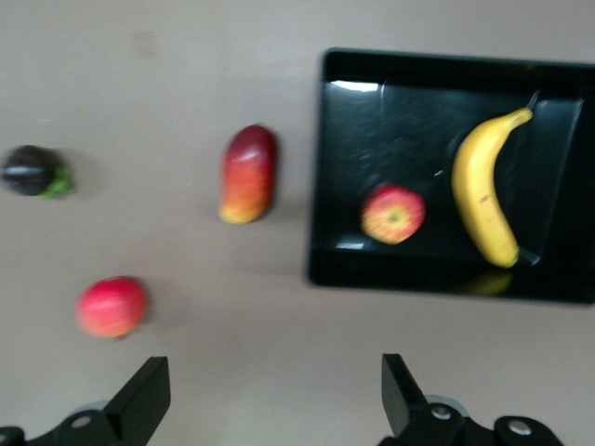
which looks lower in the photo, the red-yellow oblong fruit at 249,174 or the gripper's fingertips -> the gripper's fingertips
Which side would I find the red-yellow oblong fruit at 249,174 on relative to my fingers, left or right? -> left
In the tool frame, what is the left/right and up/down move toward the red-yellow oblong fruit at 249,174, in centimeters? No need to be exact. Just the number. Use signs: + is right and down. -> -5, -10
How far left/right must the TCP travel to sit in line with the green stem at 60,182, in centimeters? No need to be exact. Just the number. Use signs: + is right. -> -30
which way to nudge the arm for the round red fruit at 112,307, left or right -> left
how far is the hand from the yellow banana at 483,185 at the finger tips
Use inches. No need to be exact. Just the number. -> 14
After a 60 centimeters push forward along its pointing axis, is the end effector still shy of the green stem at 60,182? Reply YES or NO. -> NO
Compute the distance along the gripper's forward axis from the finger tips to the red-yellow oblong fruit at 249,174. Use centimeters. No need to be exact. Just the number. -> 25
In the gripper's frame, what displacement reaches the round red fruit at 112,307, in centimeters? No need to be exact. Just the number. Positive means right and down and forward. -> -23, 7, 29
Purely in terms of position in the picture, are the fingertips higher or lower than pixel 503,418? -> higher
